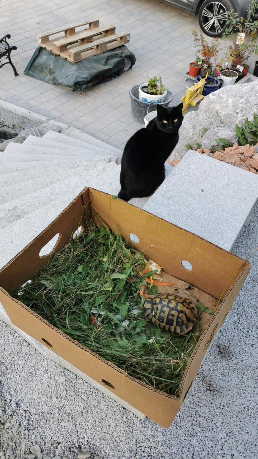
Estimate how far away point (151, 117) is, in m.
5.164
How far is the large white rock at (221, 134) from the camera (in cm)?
384.0
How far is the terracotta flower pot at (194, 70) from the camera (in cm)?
630.5
